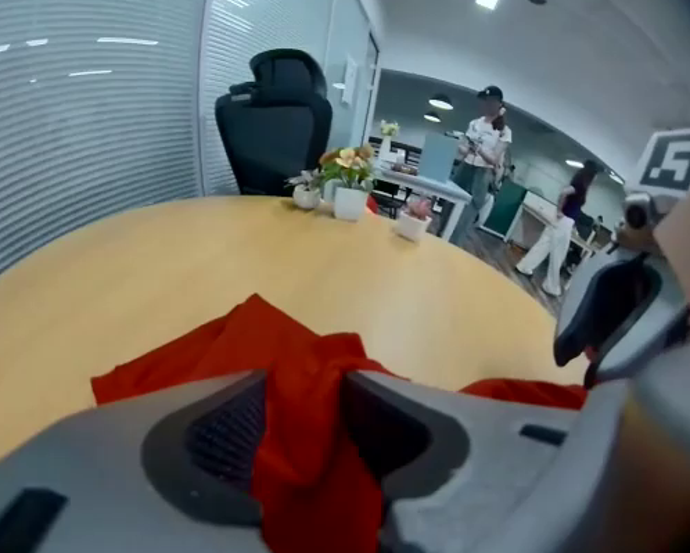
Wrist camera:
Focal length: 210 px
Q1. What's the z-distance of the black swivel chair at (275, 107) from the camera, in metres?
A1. Roughly 0.455 metres.

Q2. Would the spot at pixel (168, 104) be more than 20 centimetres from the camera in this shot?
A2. Yes.

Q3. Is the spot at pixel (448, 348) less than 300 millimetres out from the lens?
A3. Yes.

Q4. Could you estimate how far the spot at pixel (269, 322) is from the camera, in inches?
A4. Roughly 6.2 inches.

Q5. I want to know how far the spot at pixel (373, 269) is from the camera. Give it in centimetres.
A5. Roughly 30.0 centimetres.

